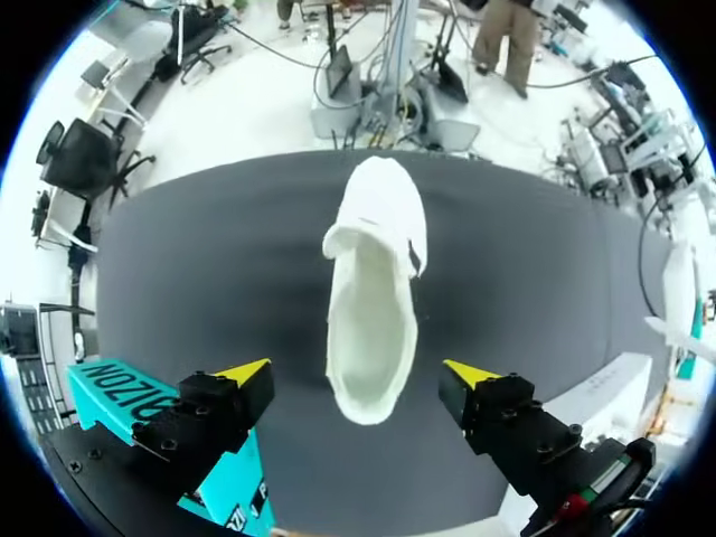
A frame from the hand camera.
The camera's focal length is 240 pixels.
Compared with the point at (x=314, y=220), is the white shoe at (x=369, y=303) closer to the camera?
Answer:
Yes.
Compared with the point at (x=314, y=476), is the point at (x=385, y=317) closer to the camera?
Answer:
Yes.
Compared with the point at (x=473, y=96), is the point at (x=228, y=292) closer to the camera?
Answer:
Yes.
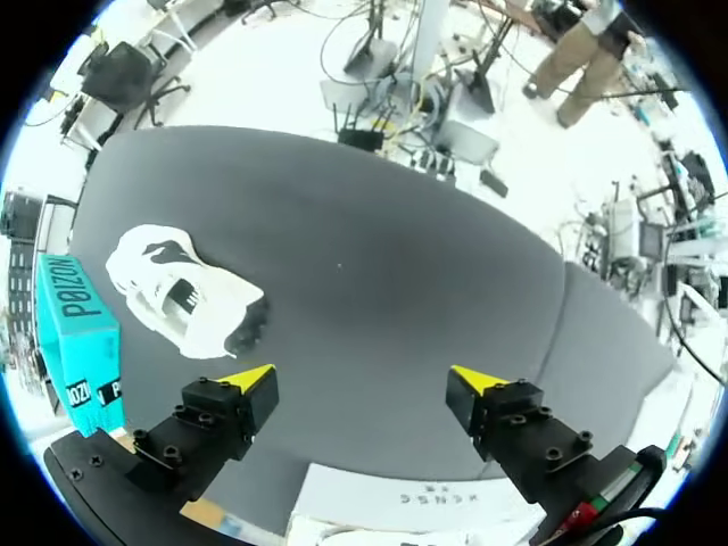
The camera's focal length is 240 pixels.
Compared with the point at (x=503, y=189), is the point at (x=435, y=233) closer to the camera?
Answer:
Yes.
